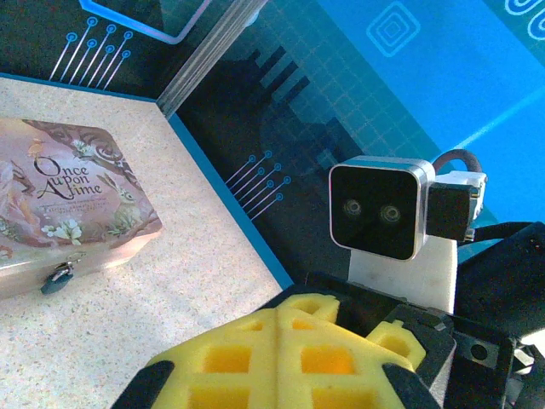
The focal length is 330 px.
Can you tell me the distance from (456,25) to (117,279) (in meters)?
0.678

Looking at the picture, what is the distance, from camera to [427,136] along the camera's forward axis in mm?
611

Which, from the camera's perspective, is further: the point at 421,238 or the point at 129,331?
the point at 129,331

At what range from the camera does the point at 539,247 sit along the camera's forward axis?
0.182m

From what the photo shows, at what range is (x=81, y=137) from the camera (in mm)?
429

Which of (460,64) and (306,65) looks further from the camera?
(306,65)

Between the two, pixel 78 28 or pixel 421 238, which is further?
pixel 78 28

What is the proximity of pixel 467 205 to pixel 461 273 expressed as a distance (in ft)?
0.337

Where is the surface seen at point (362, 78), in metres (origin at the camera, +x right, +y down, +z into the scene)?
(0.176, -0.244, 0.645)

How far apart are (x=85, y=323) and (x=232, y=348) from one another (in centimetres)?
38.9

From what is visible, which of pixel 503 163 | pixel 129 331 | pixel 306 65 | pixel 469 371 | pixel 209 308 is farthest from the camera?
pixel 306 65

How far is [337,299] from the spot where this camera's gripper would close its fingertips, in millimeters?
59

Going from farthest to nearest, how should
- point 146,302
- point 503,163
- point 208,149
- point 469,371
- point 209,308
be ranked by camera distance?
point 208,149
point 503,163
point 209,308
point 146,302
point 469,371

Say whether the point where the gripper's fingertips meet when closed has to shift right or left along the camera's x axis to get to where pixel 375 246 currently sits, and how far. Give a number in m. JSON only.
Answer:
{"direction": "right", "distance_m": 0.044}

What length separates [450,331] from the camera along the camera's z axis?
12.4cm

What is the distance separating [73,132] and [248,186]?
1.370ft

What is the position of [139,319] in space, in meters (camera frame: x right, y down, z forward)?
(-0.174, 0.152, 0.431)

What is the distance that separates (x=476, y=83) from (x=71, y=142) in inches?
25.10

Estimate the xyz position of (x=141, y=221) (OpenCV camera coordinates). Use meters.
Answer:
(-0.166, 0.022, 0.419)

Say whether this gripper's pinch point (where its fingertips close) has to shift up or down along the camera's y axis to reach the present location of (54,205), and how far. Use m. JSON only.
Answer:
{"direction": "up", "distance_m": 0.032}

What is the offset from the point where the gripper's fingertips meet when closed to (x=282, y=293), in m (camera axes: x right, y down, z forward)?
(0.003, 0.007, 0.060)

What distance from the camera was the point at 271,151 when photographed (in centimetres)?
75.0

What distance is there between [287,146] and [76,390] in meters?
0.558

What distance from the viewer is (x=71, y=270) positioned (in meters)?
0.353

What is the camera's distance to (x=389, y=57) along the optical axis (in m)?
0.618

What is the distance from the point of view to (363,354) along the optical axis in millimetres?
65

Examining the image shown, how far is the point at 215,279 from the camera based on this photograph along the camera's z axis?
57.8 cm
